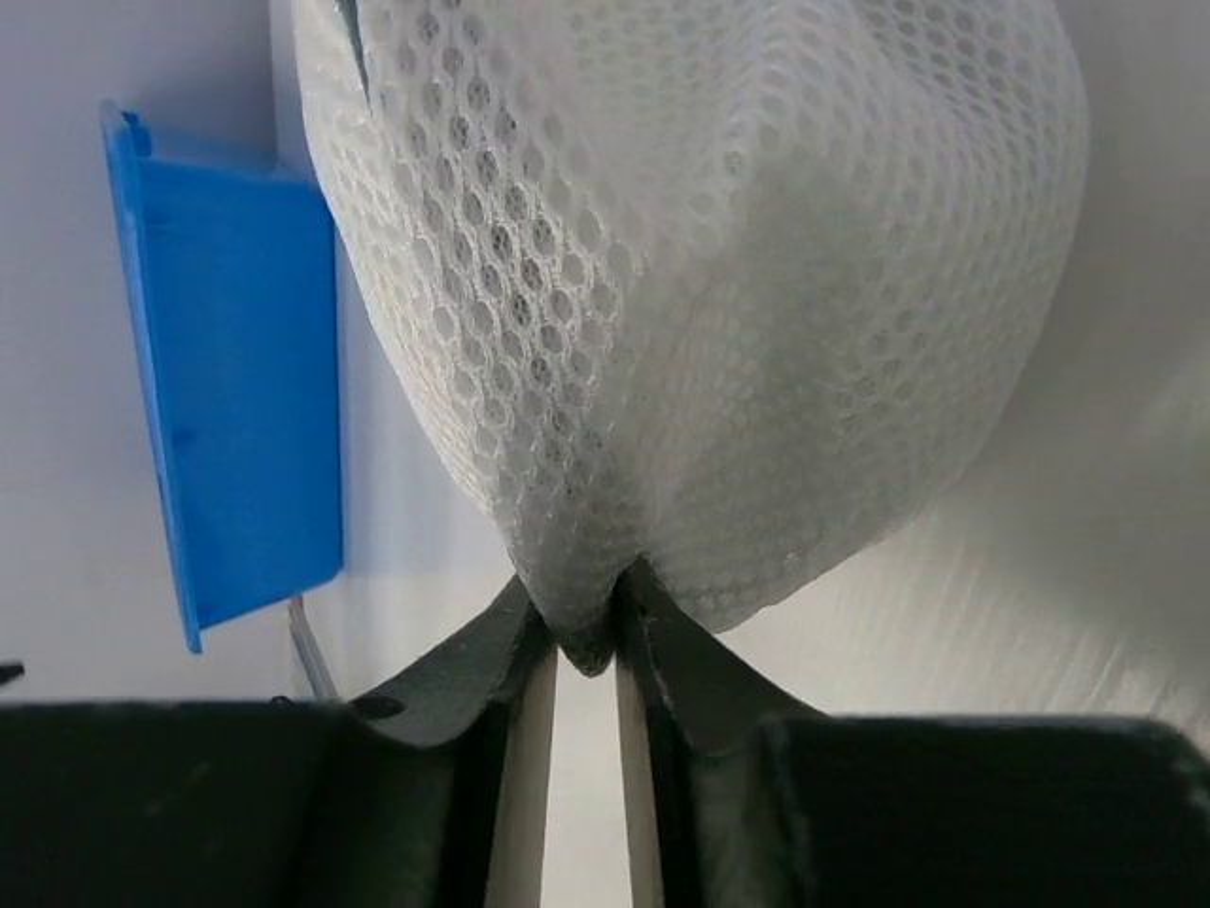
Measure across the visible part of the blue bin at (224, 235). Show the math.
Actual size ≈ 13.2 cm
Edge pixels: (140, 379), (338, 349)
Apparent size = √((338 − 140)² + (379 − 349)²) = 200 px
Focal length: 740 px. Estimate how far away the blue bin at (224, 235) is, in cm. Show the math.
Depth = focal length × actual size ÷ apparent size = 740 × 13.2 ÷ 200 = 48.8 cm
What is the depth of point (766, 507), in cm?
12.2
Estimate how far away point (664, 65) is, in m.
0.097
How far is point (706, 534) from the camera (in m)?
0.122
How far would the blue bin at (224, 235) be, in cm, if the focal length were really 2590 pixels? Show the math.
Depth = focal length × actual size ÷ apparent size = 2590 × 13.2 ÷ 200 = 170.9 cm
